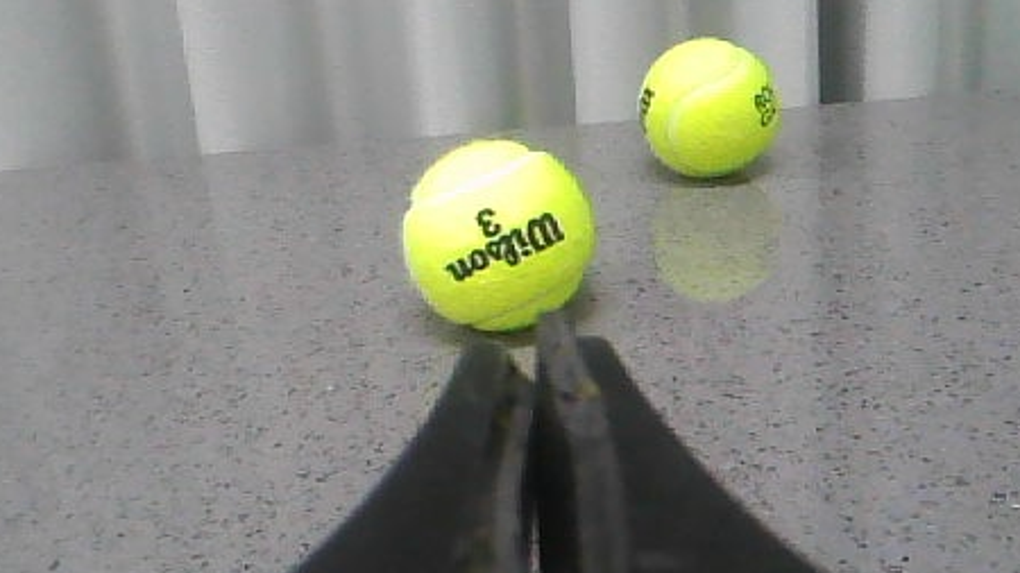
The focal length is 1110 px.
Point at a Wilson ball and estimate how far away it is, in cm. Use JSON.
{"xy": [499, 234], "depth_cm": 37.1}
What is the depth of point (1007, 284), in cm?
40.5
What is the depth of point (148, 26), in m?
0.662
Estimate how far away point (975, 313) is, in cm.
38.3
